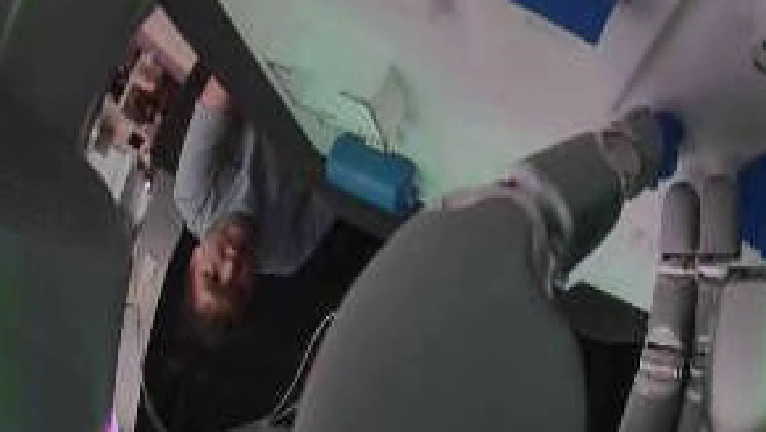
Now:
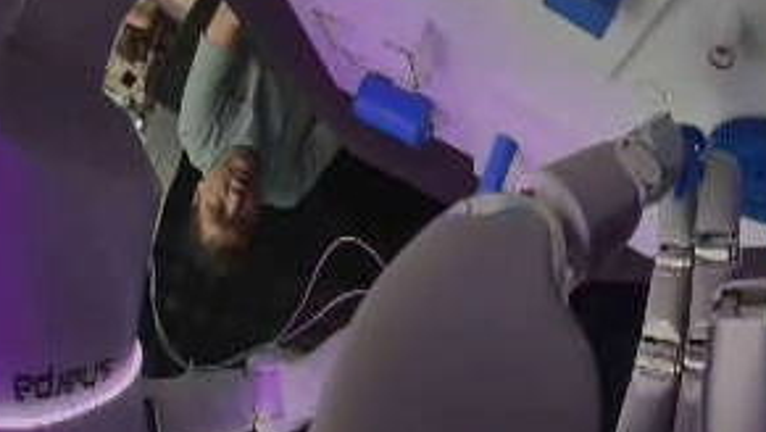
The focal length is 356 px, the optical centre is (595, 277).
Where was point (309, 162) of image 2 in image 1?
[307, 230]
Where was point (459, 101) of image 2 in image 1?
[440, 160]
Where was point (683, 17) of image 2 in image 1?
[709, 12]
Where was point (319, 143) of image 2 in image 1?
[317, 211]
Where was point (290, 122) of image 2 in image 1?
[287, 189]
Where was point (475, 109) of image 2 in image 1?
[459, 169]
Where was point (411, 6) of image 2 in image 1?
[369, 45]
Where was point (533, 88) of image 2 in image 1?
[518, 135]
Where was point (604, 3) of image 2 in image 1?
out of view
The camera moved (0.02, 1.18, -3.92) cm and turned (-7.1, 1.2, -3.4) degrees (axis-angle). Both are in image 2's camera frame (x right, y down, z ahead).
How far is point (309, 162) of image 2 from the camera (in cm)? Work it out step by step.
In image 1: (307, 230)
Lens distortion: too large to triangulate
Depth ≈ 85.5 cm
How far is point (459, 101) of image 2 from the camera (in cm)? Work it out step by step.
In image 1: (440, 160)
Lens distortion: too large to triangulate
Depth ≈ 23.4 cm
